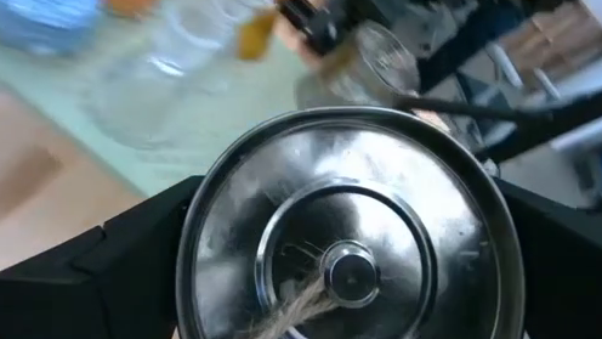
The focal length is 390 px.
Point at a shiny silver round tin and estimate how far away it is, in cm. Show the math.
Location: (344, 237)
Endpoints: (183, 226), (514, 226)
Apparent span = 514 − 183 = 331 px
Actual span ≈ 7.1 cm
Distance = focal length × actual span ÷ apparent span = 390 × 7.1 ÷ 331 = 8.4 cm
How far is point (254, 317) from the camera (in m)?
0.081
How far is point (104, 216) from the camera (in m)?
0.375
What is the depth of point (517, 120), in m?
0.695
